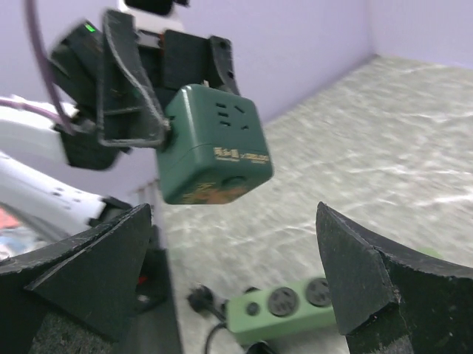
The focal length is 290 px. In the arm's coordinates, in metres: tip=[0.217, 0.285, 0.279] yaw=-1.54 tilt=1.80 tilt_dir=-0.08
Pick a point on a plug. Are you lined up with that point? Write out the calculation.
Plug: pixel (211, 144)
Going straight down, the gripper lands: below the image
Offset right in the image ≈ 0.001 m
Offset up in the image ≈ 0.025 m
Image right, in the arm's axes = (cos(yaw), sin(yaw)) = (cos(-1.54), sin(-1.54)) = (0.031, -1.000)
Image up, in the arm's axes = (-sin(yaw), cos(yaw)) = (1.000, 0.031)
Move = offset right * image right + offset up * image up = 0.001 * (0.031, -1.000) + 0.025 * (1.000, 0.031) = (0.025, 0.000) m
New position = tip + move = (0.217, 0.285) + (0.025, 0.000) = (0.242, 0.285) m
Length of the move = sqrt(0.025^2 + 0.000^2) = 0.025 m
Lined up (within 0.02 m)? 0.025 >= 0.02, so no
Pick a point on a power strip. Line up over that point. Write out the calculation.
Power strip: pixel (288, 310)
Going straight down, the gripper lands: below the image
Offset right in the image ≈ -0.038 m
Offset up in the image ≈ 0.062 m
Image right, in the arm's axes = (cos(yaw), sin(yaw)) = (cos(-1.54), sin(-1.54)) = (0.031, -1.000)
Image up, in the arm's axes = (-sin(yaw), cos(yaw)) = (1.000, 0.031)
Move = offset right * image right + offset up * image up = -0.038 * (0.031, -1.000) + 0.062 * (1.000, 0.031) = (0.061, 0.040) m
New position = tip + move = (0.217, 0.285) + (0.061, 0.040) = (0.278, 0.325) m
Length of the move = sqrt(0.061^2 + 0.040^2) = 0.073 m
Lined up already (within 0.02 m)? 0.073 >= 0.02, so no
